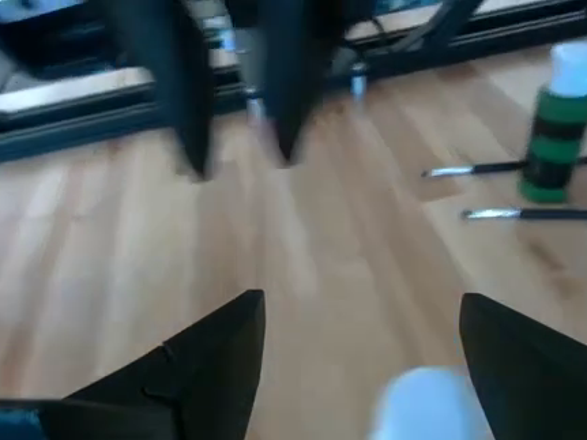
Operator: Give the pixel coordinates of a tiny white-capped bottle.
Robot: (425,424)
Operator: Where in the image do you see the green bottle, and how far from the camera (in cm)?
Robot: (561,124), 26.1cm
